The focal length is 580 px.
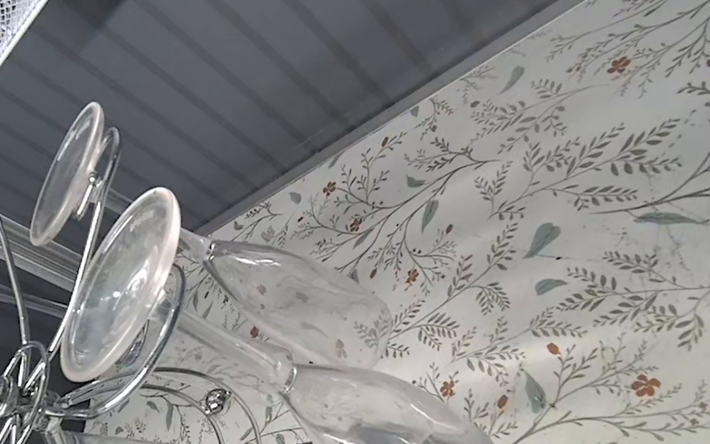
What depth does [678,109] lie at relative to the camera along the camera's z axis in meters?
0.483

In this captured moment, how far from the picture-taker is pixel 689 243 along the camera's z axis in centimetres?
42.9

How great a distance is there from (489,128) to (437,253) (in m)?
0.119

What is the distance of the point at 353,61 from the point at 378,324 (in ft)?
0.925

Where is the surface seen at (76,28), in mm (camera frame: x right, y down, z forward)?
(-305, -194, 626)

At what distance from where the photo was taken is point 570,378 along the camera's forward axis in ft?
1.407

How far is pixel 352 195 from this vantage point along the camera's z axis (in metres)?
0.672

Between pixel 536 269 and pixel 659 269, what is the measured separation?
0.271 ft

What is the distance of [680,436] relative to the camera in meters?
0.374

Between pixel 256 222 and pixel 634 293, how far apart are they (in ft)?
1.535

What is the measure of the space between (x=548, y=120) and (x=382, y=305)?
20.3cm

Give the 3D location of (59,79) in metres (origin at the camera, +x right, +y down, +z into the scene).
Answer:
(-0.355, -0.157, 0.675)

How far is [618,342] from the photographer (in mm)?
423

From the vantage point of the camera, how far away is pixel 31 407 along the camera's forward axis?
0.238m

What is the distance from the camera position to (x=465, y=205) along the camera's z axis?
1.845ft

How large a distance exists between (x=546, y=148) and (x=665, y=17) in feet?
0.383

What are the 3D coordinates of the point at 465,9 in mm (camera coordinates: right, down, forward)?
(99, -188, 642)

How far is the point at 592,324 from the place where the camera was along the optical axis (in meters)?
0.440
